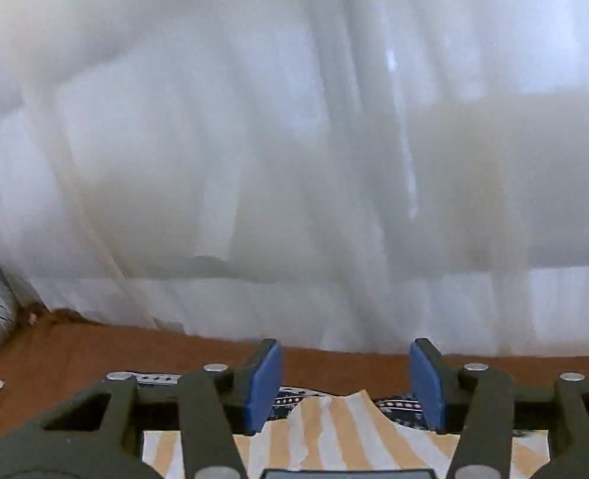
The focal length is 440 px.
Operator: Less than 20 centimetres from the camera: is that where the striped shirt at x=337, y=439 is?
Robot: No
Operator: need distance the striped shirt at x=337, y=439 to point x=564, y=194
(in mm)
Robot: 371
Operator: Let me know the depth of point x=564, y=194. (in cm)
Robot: 42.3
